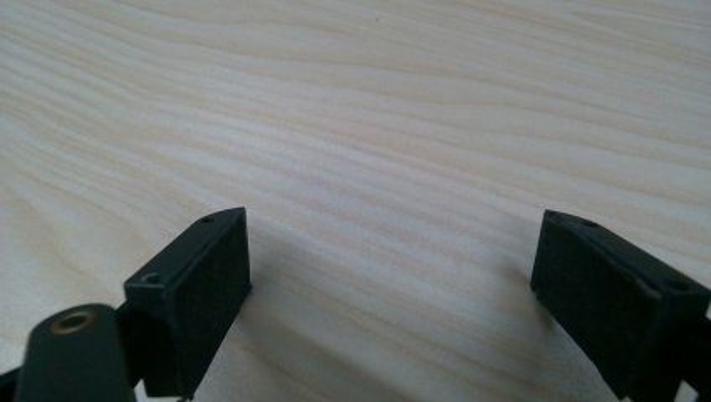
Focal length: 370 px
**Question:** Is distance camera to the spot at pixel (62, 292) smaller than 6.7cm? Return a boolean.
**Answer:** False

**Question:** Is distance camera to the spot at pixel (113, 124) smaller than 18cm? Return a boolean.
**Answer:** True

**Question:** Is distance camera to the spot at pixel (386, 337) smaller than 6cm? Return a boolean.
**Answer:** False

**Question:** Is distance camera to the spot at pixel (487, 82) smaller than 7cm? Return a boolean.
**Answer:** False

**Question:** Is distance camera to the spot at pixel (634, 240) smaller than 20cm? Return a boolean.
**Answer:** True

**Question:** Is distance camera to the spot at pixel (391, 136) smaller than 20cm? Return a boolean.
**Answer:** True

